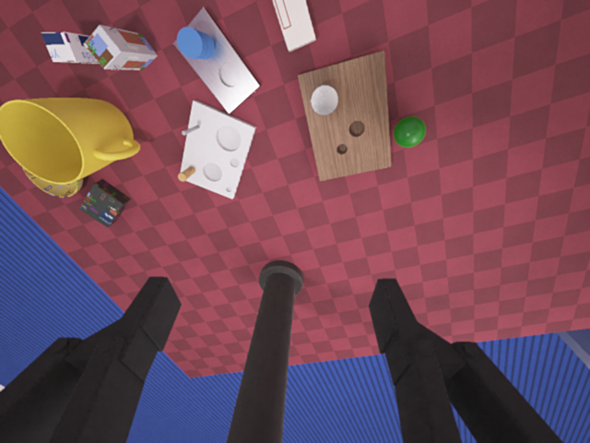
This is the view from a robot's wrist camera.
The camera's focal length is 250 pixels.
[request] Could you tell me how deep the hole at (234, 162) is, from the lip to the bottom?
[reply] 4 mm
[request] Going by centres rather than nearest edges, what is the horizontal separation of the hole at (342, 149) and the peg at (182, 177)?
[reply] 237 mm
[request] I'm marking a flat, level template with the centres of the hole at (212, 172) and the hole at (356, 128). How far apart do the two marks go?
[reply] 229 mm
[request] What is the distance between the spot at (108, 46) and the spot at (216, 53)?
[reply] 113 mm
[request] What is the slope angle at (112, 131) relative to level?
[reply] 85 deg
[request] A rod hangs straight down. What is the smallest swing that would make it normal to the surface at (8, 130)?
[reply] 90 deg
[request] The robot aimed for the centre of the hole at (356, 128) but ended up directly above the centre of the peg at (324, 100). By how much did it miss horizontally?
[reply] 60 mm
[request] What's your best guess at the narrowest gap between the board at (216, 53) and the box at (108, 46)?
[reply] 33 mm
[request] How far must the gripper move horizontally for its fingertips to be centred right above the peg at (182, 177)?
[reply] 186 mm
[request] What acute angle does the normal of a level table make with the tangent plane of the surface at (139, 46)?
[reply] 0 deg
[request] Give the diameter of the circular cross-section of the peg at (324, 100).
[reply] 32 mm
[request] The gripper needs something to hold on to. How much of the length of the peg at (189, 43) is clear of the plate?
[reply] 38 mm
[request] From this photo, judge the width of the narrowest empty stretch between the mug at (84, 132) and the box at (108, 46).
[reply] 67 mm
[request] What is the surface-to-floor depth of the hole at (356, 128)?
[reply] 13 mm
